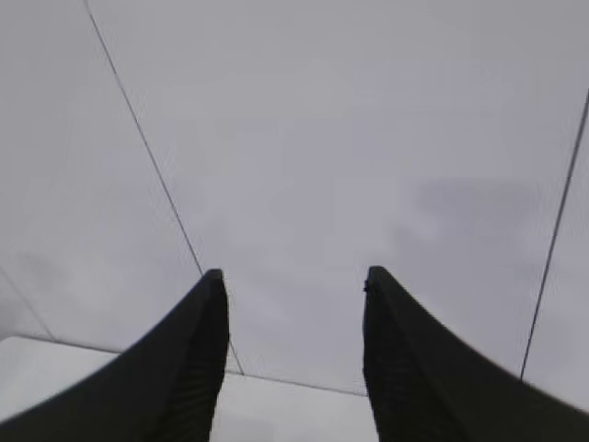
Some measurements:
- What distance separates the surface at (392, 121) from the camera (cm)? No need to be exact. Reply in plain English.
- Measured from the camera, the surface at (392, 121) is 39 centimeters away.
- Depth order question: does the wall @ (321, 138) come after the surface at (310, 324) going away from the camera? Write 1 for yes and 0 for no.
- 0
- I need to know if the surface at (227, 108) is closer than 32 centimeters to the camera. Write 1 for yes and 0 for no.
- 0
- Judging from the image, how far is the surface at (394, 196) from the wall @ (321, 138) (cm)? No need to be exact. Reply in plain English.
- In the real scene, the surface at (394, 196) and the wall @ (321, 138) are separated by 9 centimeters, point to point.
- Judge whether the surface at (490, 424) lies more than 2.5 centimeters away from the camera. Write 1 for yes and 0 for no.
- 1
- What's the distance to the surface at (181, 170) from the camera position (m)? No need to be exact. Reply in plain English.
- Along the camera's viewing axis, the surface at (181, 170) is 0.50 meters out.
